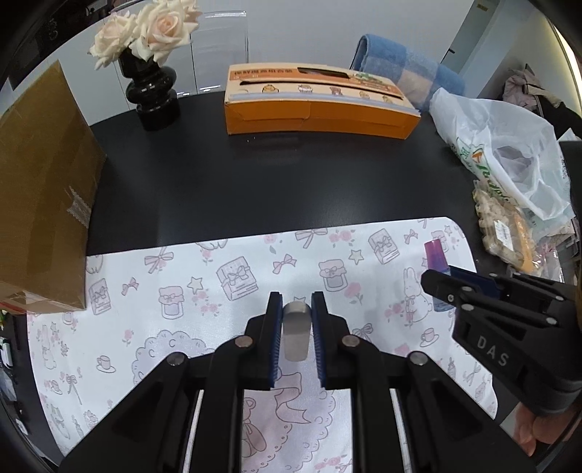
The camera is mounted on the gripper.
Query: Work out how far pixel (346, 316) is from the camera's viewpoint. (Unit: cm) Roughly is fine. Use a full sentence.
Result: Relative to the camera, pixel (346, 316) sits at a depth of 24 cm.
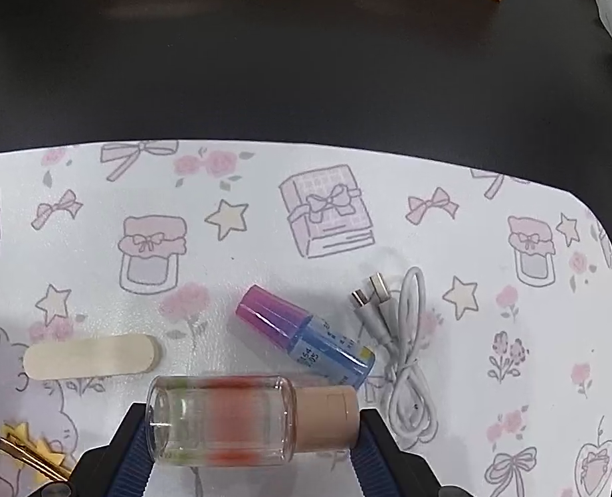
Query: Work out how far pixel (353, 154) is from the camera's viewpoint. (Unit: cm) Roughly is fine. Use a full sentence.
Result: Relative to the camera, pixel (353, 154) sits at a depth of 20 cm.
